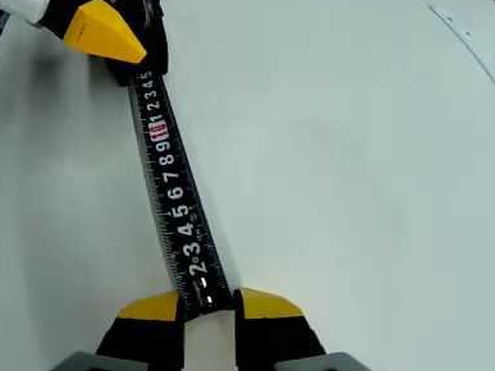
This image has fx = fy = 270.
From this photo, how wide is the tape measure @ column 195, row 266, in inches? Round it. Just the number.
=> 1
